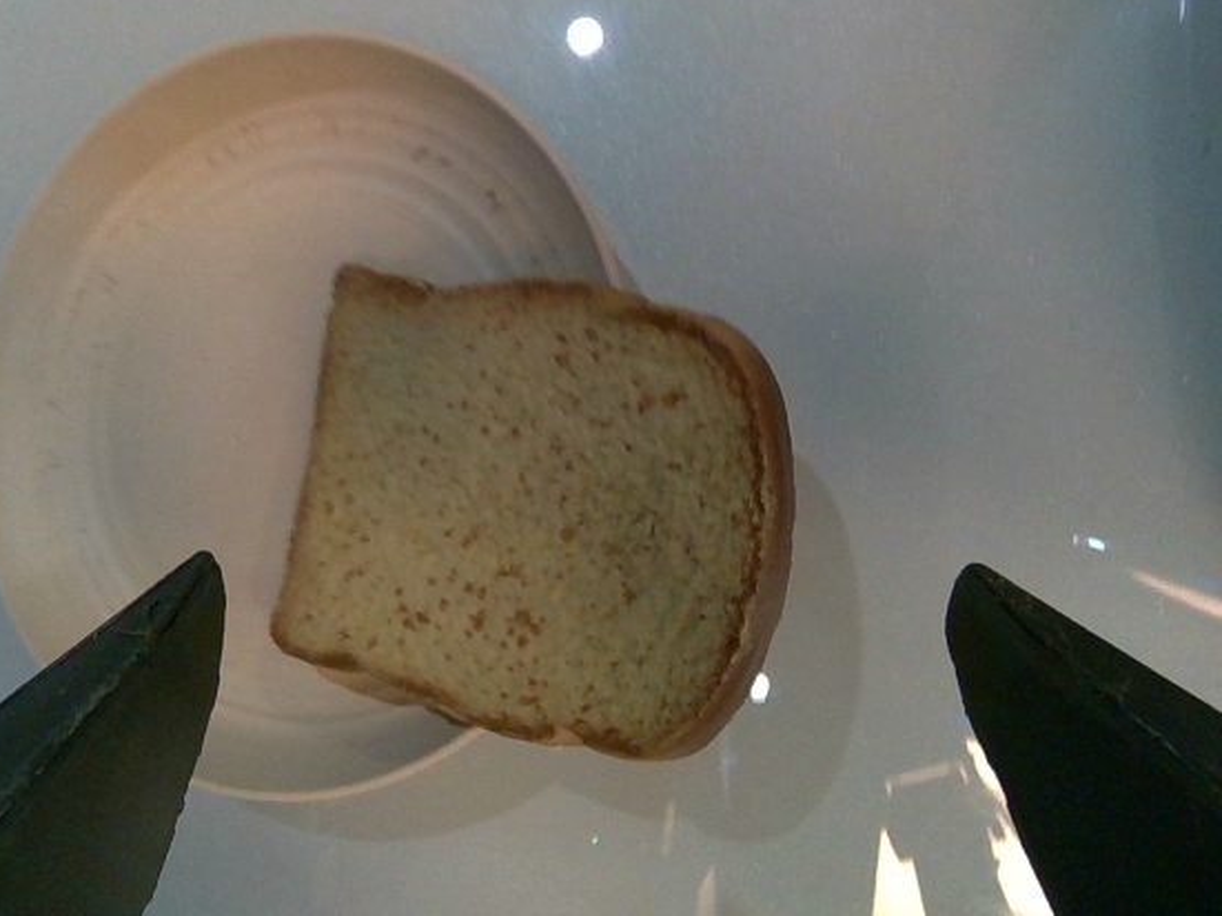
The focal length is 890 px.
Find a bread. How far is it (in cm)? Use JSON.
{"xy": [540, 540], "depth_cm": 20.5}
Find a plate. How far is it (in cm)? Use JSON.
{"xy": [154, 327], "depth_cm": 29.1}
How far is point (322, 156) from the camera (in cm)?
27.9
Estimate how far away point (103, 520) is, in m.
0.285
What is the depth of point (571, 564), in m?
0.200
